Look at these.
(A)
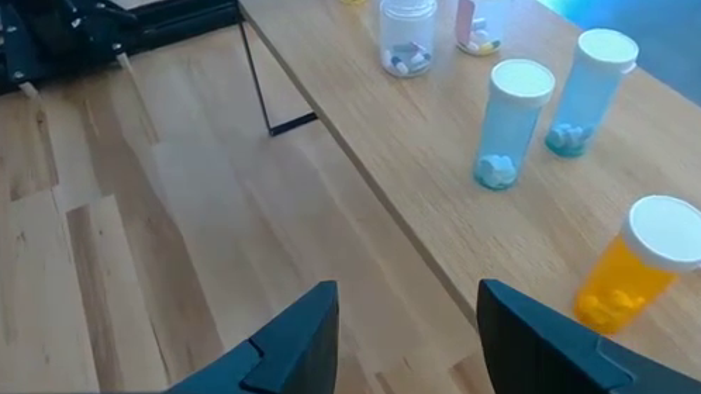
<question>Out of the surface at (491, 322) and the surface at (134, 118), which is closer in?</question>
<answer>The surface at (491, 322)</answer>
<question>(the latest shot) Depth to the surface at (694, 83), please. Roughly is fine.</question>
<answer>1745 millimetres</answer>
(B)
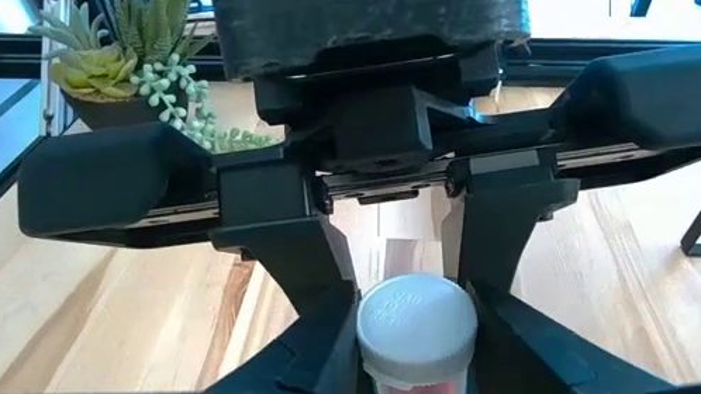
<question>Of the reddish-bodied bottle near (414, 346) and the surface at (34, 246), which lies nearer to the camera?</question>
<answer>The reddish-bodied bottle near (414, 346)</answer>
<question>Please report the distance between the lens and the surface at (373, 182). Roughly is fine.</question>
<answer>130 millimetres</answer>
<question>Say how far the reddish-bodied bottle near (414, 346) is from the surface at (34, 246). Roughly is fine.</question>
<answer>346 millimetres</answer>
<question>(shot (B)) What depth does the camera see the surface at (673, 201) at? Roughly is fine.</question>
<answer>334 millimetres</answer>
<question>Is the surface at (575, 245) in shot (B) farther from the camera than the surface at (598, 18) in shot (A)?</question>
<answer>No</answer>
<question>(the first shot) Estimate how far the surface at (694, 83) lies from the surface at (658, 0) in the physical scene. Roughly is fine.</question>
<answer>634 millimetres</answer>
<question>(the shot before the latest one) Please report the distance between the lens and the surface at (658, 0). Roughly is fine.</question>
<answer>2135 millimetres</answer>
